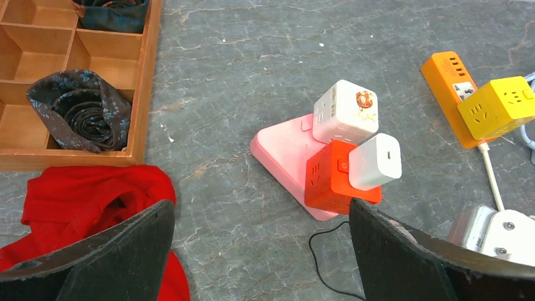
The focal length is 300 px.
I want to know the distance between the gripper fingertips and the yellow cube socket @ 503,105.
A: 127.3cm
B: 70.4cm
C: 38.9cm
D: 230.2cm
C
